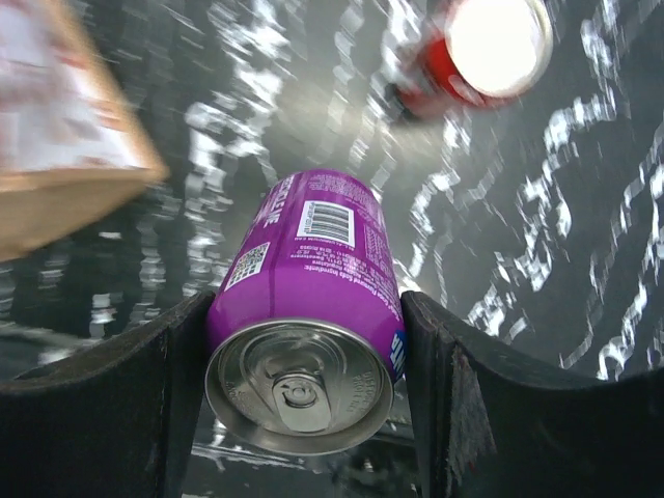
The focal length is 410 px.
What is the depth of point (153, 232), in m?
0.337
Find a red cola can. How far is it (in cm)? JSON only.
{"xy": [482, 52], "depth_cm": 21.3}
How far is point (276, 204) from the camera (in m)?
0.156
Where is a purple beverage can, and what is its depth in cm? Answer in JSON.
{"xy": [307, 341], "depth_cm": 10.7}
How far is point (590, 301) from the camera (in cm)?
37.6
